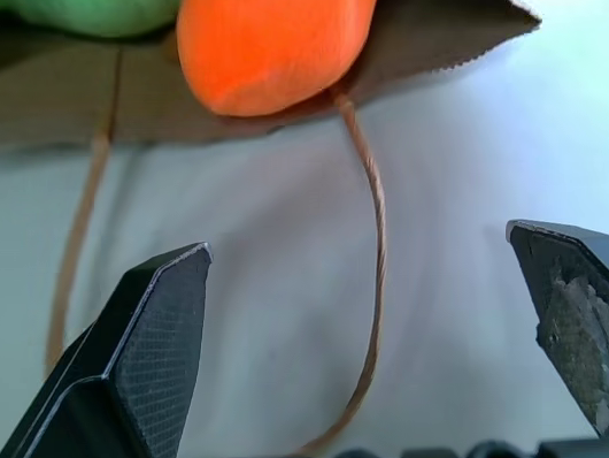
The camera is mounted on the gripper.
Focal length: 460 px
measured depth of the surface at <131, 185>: 0.145 meters
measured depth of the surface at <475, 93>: 0.146 meters
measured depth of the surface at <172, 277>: 0.085 meters
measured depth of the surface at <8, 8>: 0.157 meters
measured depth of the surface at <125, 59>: 0.161 meters
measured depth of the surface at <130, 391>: 0.065 meters
